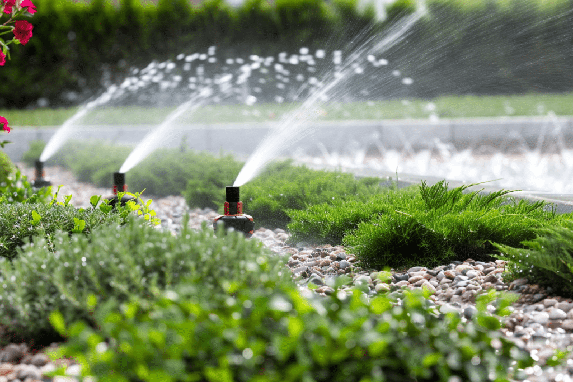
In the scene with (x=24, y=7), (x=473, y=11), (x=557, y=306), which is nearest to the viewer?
(x=557, y=306)

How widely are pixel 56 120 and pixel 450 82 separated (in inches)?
435

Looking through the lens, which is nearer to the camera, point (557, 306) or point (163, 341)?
point (163, 341)

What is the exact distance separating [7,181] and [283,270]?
11.0 ft

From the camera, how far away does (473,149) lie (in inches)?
380

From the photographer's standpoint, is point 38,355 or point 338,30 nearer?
point 38,355

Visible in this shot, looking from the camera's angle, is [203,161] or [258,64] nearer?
[203,161]

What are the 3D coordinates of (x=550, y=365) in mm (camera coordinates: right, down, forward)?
(816, 540, 1479)

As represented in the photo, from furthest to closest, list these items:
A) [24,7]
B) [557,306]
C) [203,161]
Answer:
[203,161] → [24,7] → [557,306]

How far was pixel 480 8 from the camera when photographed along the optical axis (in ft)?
40.5

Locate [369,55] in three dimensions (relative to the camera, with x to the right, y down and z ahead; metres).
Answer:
(1.93, -3.18, 11.19)

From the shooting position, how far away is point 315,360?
1193 mm

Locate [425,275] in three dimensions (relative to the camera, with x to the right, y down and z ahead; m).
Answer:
(0.74, 0.45, 2.53)

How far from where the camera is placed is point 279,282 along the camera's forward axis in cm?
173

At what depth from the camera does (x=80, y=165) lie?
756 cm

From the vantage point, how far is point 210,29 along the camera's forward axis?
1319cm

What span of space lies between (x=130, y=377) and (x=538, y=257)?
1.79 meters

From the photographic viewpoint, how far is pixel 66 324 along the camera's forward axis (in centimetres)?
160

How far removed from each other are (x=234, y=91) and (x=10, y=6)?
11.5 meters

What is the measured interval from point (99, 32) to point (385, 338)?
44.6 feet

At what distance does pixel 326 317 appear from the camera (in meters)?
1.33

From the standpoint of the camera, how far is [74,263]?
1728 millimetres

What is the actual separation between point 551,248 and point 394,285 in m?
0.75
